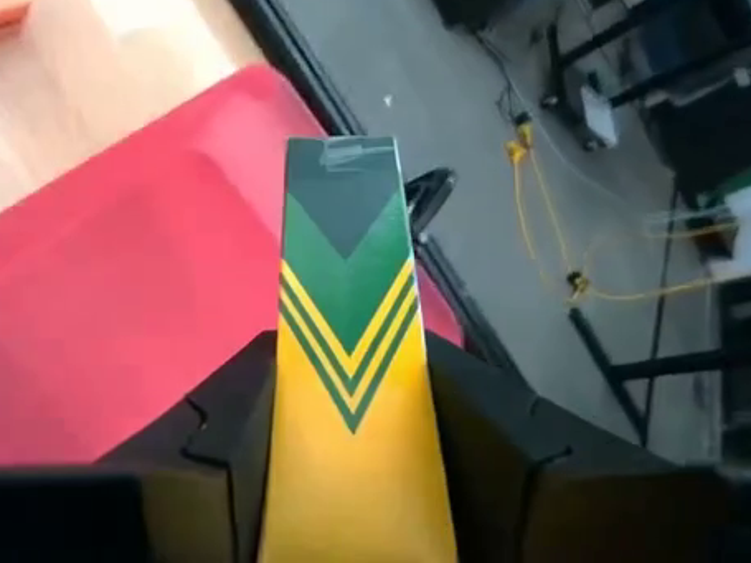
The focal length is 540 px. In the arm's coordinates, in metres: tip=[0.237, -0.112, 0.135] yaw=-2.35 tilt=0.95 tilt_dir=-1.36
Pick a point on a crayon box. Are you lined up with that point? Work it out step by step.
Crayon box: pixel (350, 349)
Spot straight below the gripper: (100, 419)
Offset right in the picture ~ -0.013 m (as if seen from straight overhead; perspective puts the point's pixel right of the landing spot)
Offset up in the picture ~ -0.003 m
Picture right, in the arm's axes = (cos(yaw), sin(yaw)) = (cos(-2.35), sin(-2.35)) = (-0.703, -0.711)
Picture up, in the arm's axes = (-sin(yaw), cos(yaw)) = (0.711, -0.703)
Move = offset right * picture right + offset up * picture up = -0.013 * (-0.703, -0.711) + (-0.003) * (0.711, -0.703) = (0.007, 0.011) m
Target = tip + move = (0.237, -0.112) + (0.007, 0.011) = (0.244, -0.101) m
Length of the move = sqrt(0.007**2 + 0.011**2) = 0.013 m
Lined up (within 0.02 m)? 0.013 < 0.02, so yes
